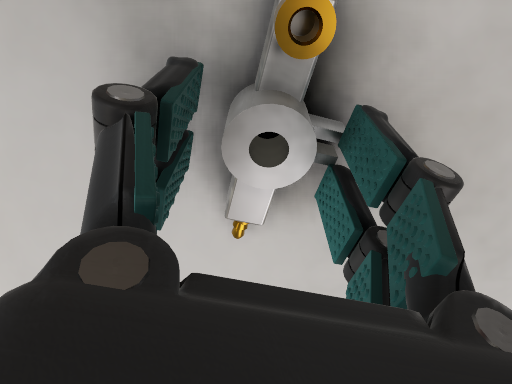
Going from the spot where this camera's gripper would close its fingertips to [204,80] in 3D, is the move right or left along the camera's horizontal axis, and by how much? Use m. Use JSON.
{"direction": "left", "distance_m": 0.028}

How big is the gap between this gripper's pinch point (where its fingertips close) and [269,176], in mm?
13

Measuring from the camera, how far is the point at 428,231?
69 millimetres

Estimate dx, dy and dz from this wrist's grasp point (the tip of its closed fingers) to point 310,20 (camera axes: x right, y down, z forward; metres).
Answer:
(0.016, -0.049, -0.012)

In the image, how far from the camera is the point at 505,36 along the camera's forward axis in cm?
13.0

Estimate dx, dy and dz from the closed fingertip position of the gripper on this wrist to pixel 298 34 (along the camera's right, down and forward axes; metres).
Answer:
(0.012, -0.045, -0.009)

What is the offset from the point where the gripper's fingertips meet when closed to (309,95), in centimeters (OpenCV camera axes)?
(2.1, -3.0, 1.8)

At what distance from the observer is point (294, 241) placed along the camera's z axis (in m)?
0.202

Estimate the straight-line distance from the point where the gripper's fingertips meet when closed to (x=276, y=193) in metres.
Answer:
0.055

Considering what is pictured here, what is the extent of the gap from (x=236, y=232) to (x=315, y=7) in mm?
118

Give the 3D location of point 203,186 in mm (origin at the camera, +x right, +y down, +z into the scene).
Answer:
(-30, -3, 178)

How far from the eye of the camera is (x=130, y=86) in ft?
0.271

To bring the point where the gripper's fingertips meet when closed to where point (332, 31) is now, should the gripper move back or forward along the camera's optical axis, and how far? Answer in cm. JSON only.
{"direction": "back", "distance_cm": 2.1}

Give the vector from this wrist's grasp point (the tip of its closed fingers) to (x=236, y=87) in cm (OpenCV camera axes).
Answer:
(-1.4, -3.3, 1.6)

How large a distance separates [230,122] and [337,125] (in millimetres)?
55

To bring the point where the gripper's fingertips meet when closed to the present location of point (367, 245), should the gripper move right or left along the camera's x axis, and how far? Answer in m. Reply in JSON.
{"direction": "right", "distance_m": 0.034}

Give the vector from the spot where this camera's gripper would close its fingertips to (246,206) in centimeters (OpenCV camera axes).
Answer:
(-0.9, 2.3, 2.9)

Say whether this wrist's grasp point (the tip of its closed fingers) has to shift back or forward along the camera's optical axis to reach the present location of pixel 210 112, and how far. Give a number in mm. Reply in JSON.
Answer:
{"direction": "forward", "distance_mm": 23}

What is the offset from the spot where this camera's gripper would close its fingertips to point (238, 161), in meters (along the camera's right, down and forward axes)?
(-0.012, 0.003, 0.005)

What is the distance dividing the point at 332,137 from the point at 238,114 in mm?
48
